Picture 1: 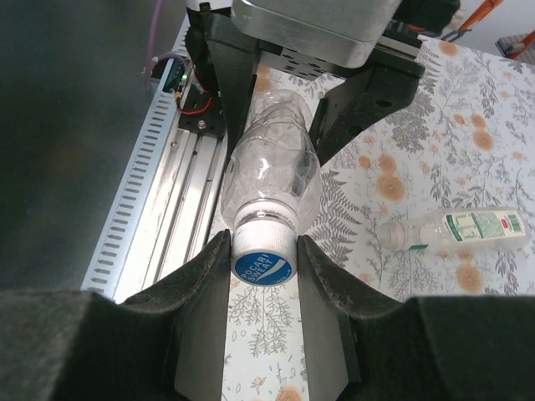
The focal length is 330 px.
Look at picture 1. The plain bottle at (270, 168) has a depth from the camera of 6.6 inches.
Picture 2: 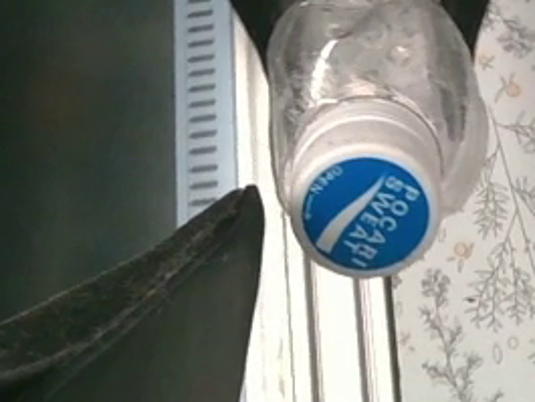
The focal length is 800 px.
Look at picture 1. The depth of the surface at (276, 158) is 6.7 inches.
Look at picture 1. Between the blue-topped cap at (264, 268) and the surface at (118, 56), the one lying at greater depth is the surface at (118, 56).
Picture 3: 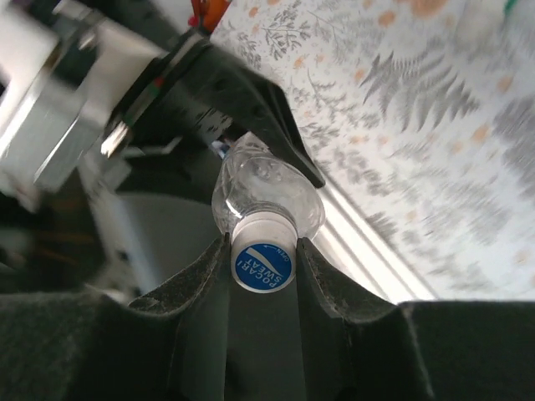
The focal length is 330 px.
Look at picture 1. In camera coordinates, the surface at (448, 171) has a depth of 21.4 inches.
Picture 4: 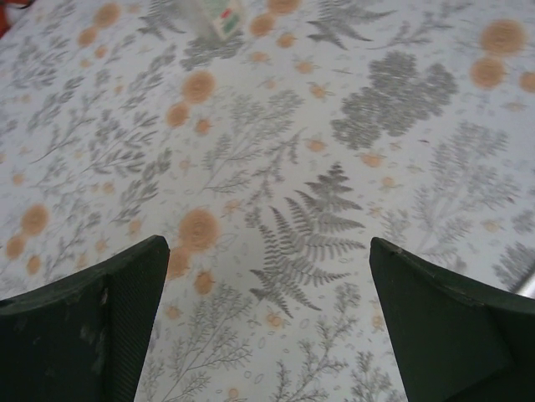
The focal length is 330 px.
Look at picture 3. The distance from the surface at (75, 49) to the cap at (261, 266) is 3.6 inches.
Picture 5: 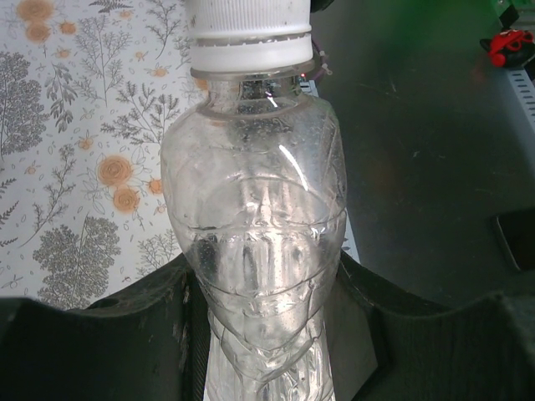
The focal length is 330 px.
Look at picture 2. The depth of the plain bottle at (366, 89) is 6.9 inches.
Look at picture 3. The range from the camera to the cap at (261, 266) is 4.1 inches.
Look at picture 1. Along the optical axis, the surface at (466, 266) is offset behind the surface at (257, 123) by 11.5 inches.
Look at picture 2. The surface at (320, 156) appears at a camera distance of 5.8 inches.
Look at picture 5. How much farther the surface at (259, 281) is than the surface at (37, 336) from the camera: 1.7 inches.
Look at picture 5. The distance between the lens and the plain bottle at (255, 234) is 3.2 inches.
